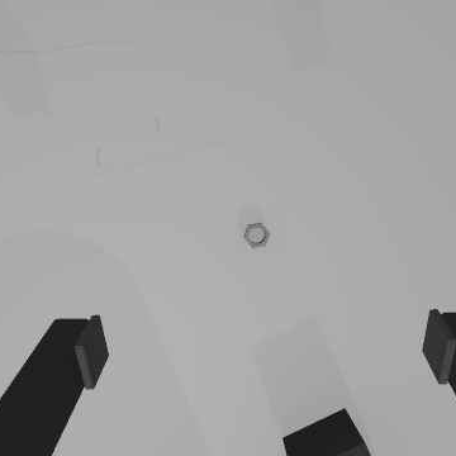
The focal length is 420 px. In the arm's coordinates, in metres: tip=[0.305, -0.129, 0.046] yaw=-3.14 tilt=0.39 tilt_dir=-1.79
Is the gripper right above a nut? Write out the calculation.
Nut: pixel (265, 237)
Going straight down, the gripper lands at: (252, 292)
Gap right in the picture ≈ 0.005 m
Gap up in the picture ≈ 0.024 m
Picture right, in the arm's axes = (cos(yaw), sin(yaw)) = (cos(-3.14), sin(-3.14)) = (-1.000, -0.002)
Picture up, in the arm's axes = (-sin(yaw), cos(yaw)) = (0.002, -1.000)
Move = gap right × picture right + gap up × picture up = 0.005 × (-1.000, -0.002) + 0.024 × (0.002, -1.000) = (-0.005, -0.024) m
New position = tip + move = (0.305, -0.129) + (-0.005, -0.024) = (0.300, -0.153) m
Distance to move = √((-0.005)² + (-0.024)²) = 0.025 m
Lined up (within 0.02 m)? 0.025 ≥ 0.02, so no
